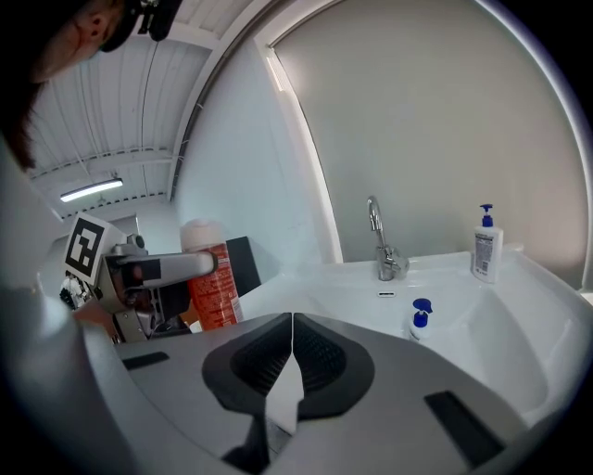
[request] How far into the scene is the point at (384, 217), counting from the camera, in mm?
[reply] 532
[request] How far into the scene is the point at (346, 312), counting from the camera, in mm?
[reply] 385
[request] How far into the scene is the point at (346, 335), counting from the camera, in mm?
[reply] 66
